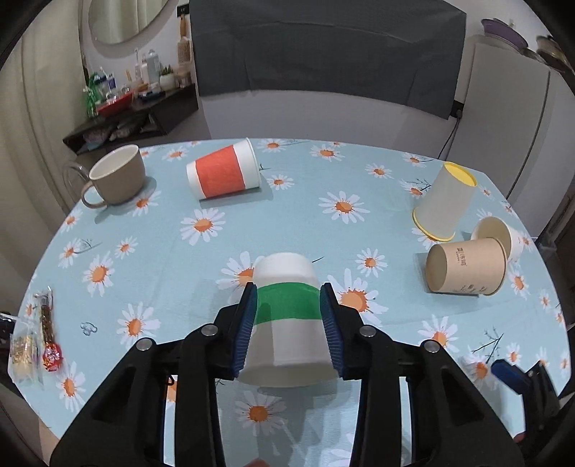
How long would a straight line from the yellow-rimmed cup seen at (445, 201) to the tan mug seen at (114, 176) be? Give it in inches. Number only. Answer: 18.1
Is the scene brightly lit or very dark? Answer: Brightly lit
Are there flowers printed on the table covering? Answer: Yes, there are
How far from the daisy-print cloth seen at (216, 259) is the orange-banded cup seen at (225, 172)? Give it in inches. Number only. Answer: 4.3
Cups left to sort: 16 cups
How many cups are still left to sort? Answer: 16 cups
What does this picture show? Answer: Black gripper fingers reach over a table with a light blue floral cloth, where several cups and mugs are standing or lying on their sides.
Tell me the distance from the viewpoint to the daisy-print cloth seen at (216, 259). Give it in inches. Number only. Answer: 9.1
